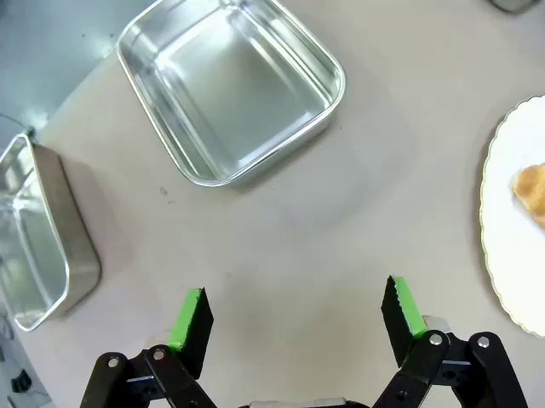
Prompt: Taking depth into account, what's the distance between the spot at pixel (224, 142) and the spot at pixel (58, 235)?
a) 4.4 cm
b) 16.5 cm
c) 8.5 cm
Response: b

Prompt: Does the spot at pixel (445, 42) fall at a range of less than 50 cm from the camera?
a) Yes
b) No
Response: a

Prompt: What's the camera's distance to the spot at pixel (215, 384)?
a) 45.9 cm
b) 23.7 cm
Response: b

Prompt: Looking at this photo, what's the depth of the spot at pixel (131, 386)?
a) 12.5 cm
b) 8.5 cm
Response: b

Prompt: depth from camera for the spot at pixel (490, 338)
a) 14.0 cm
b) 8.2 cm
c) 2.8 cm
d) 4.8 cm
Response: b

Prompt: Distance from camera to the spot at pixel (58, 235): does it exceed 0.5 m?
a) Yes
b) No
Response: b

